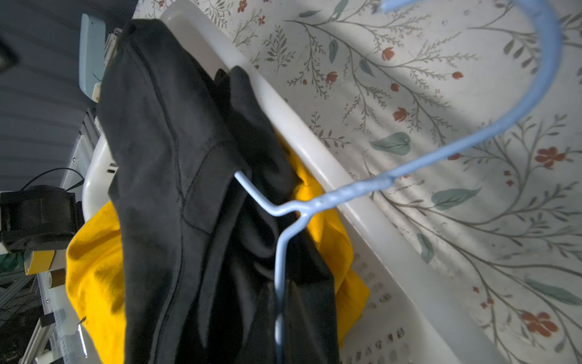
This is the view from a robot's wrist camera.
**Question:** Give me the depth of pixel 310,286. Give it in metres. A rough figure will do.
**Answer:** Approximately 0.13 m.

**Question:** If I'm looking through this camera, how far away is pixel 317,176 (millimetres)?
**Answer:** Approximately 110 mm.

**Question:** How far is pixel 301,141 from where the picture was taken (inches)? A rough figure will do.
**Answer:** Approximately 4 in.

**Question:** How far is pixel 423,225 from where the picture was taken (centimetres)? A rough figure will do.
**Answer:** Approximately 17 cm.

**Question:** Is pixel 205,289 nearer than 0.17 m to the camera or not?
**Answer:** Yep.

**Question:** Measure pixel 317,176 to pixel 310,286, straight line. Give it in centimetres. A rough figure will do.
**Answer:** Approximately 7 cm.

